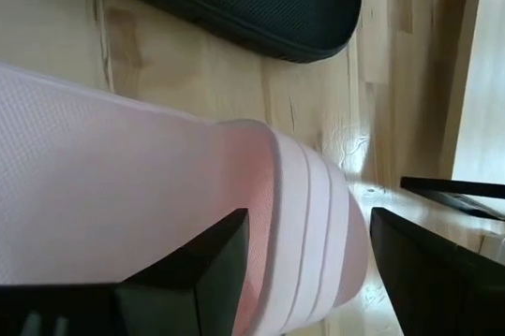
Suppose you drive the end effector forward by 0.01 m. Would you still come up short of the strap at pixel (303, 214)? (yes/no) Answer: Yes
